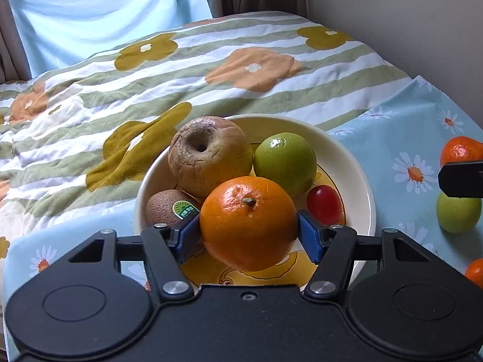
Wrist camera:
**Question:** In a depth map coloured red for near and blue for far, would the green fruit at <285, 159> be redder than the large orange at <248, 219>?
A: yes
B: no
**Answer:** B

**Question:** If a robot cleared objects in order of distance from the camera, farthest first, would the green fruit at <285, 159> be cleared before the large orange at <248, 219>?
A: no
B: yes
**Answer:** B

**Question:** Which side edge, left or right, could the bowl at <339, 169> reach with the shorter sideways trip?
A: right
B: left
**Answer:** A

